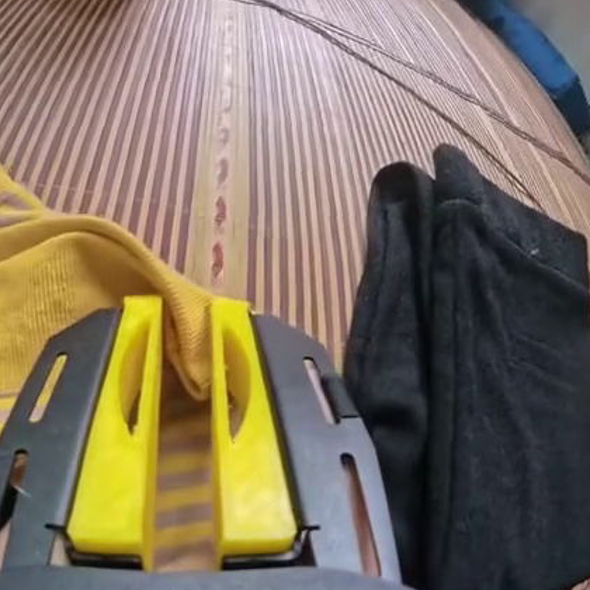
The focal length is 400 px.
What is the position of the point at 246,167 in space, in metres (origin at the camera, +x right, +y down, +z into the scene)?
(-0.036, -0.102, 0.308)

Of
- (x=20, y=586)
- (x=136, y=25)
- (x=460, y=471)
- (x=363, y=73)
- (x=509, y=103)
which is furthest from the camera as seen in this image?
(x=509, y=103)

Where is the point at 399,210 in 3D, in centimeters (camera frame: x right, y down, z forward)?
(8.9, -7.0, 32.8)

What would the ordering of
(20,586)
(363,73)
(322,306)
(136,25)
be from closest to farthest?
(20,586) < (322,306) < (136,25) < (363,73)

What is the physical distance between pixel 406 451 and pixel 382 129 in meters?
0.34

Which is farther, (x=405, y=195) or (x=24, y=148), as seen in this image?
(x=405, y=195)

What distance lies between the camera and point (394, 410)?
23.9cm

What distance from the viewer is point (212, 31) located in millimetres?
390

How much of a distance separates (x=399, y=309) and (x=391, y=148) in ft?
0.69

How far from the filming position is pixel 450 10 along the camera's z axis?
0.97 meters

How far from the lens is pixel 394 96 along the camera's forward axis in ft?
1.57

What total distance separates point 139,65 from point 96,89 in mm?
57

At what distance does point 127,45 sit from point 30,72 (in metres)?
0.10

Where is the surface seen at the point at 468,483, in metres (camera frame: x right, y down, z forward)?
(0.112, 0.112, 0.220)

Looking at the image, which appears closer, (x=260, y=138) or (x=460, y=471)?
(x=460, y=471)

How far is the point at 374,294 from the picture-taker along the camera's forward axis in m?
0.29

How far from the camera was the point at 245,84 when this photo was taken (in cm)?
36.1

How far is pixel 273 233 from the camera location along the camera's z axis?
0.951 feet

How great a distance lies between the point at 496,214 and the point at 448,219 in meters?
0.07

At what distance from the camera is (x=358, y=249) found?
31.9 centimetres

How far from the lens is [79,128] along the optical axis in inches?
10.12

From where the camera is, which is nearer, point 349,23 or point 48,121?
point 48,121

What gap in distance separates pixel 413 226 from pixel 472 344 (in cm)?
10.4
